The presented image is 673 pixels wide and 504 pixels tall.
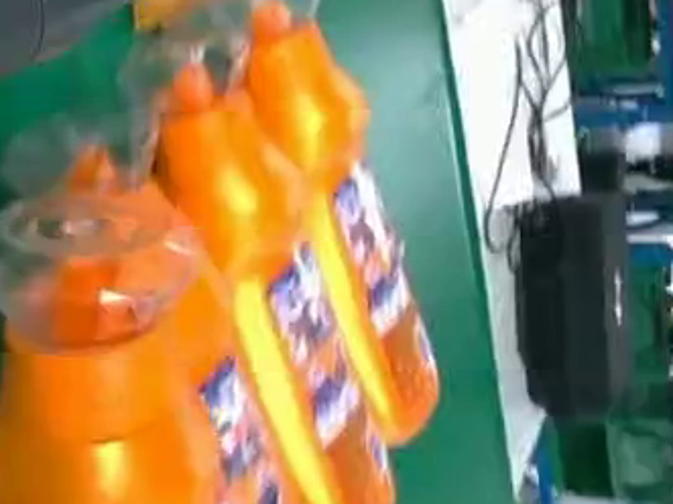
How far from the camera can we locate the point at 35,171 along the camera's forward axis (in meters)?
0.322

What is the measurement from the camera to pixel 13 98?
0.358 m

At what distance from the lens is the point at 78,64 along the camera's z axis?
1.284 ft

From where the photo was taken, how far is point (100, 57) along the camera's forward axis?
0.404 meters

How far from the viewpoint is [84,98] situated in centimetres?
39.5
